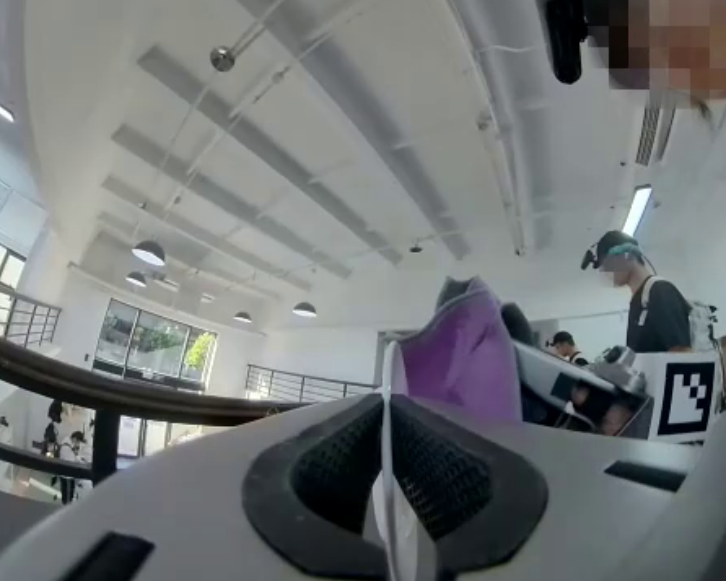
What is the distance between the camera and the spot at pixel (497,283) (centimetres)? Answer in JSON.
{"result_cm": 423.8}

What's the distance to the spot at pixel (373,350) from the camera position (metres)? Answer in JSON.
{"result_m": 5.490}

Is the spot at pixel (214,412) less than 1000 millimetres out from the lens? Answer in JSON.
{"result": true}

